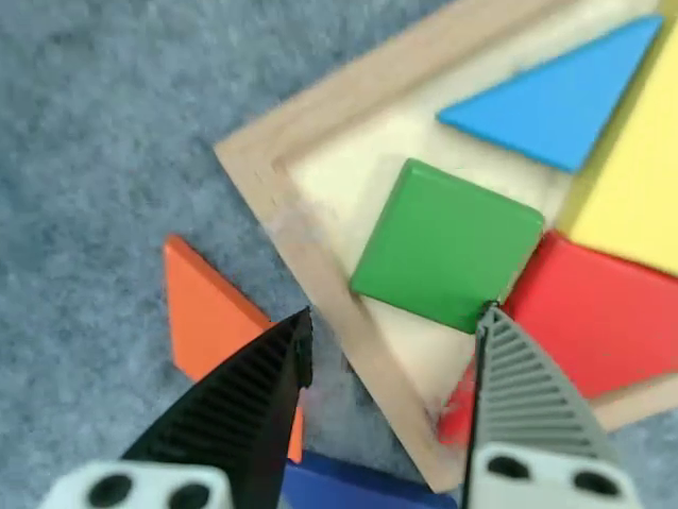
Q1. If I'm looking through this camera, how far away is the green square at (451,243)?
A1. about 113 millimeters

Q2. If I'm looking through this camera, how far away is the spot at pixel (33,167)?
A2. about 119 millimeters

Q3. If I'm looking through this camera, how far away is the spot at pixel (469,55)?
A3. about 103 millimeters

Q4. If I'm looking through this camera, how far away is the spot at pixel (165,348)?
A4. about 141 millimeters

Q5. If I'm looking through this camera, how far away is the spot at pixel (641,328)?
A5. about 121 millimeters

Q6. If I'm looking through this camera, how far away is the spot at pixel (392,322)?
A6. about 132 millimeters

